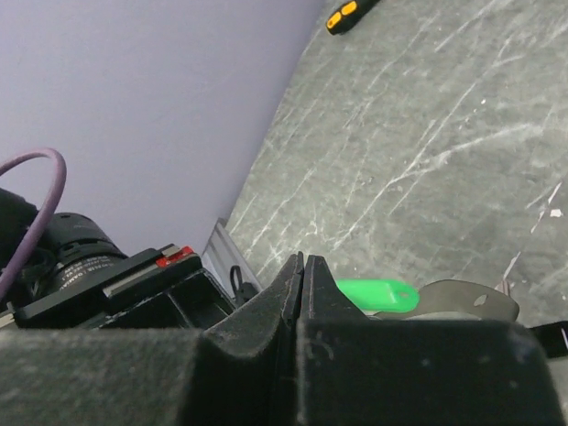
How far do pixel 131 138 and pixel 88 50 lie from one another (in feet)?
0.434

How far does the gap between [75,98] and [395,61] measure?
44.8 cm

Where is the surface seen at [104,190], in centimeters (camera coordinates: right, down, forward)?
(-28.0, -3.6, 65.6)

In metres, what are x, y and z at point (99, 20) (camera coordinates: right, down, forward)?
(-0.252, -0.265, 0.571)

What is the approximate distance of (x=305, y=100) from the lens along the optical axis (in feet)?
2.048

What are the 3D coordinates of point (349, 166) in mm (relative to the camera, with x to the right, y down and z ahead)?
(82, -57, 485)

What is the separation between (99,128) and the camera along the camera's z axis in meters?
0.621

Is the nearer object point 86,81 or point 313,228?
point 313,228

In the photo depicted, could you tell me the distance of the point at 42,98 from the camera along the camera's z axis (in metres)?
0.579

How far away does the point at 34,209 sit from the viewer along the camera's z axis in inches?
10.07

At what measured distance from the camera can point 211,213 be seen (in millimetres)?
742

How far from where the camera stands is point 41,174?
612 millimetres

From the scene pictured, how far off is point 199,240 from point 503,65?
57.4cm

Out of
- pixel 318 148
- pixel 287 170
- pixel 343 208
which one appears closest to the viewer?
pixel 343 208

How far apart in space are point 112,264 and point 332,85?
42.5cm

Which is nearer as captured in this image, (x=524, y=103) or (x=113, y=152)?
(x=524, y=103)

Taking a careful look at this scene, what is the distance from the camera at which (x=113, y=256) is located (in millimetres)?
252

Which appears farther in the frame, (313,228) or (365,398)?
(313,228)

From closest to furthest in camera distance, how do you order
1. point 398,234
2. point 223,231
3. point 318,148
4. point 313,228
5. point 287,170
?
point 398,234 → point 313,228 → point 318,148 → point 287,170 → point 223,231

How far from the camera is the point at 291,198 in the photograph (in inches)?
22.77

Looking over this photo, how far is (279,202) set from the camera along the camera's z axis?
604mm

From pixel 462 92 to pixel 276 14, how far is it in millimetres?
402

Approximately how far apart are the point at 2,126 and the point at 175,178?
238mm
